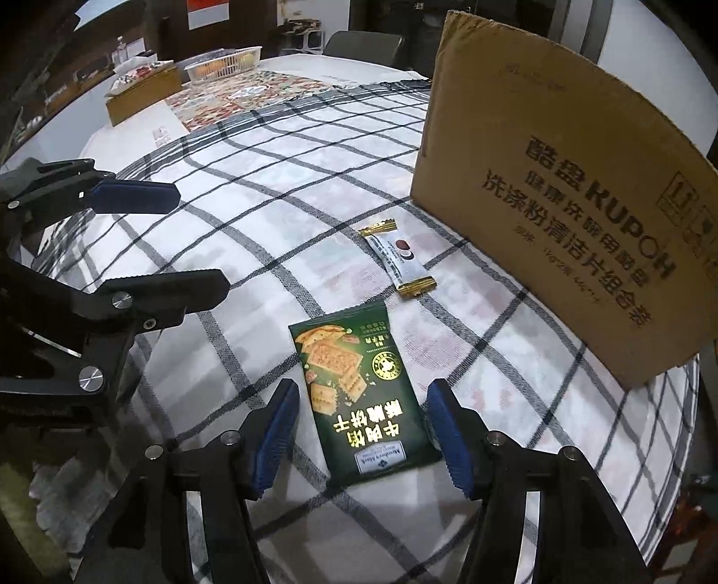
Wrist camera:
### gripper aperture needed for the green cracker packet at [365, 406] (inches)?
1.8

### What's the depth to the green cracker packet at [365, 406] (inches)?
4.6

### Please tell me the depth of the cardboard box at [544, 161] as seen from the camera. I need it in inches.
4.1

